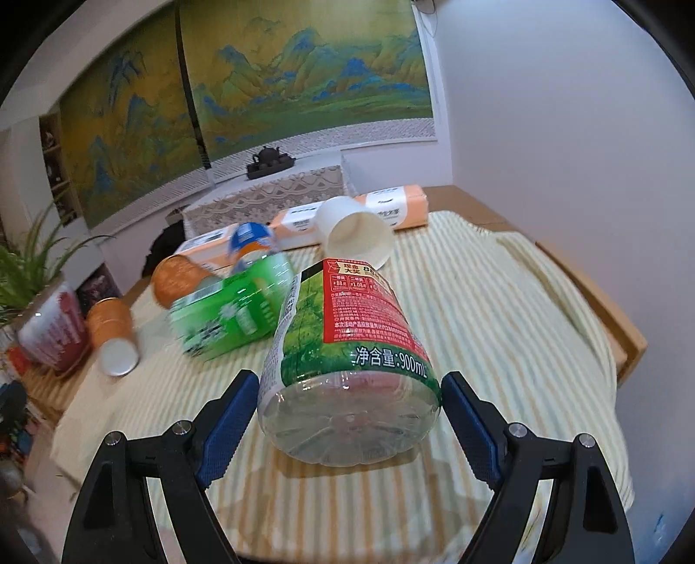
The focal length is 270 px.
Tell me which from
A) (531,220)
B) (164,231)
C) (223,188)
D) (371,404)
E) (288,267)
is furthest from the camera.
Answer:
(164,231)

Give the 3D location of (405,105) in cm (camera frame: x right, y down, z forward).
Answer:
(35.3, -120.0, 130.9)

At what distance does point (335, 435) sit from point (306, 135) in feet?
5.64

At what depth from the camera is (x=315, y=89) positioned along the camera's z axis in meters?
1.24

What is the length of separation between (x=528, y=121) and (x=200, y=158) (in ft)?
6.05

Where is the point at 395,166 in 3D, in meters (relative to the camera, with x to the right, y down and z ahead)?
(0.304, -0.862, 1.561)

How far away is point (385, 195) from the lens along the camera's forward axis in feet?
1.18

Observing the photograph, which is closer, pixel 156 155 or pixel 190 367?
pixel 190 367

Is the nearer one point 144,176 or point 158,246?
point 158,246

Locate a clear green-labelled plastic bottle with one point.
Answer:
(348, 360)

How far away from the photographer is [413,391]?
0.10 m

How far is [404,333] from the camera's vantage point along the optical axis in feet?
0.38

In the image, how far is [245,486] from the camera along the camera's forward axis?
130mm

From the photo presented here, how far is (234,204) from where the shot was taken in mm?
986

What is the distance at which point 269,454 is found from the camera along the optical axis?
148 mm

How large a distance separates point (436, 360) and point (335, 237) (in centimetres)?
15.5

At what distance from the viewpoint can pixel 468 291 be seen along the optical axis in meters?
0.24

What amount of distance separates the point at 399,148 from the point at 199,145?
1.32m
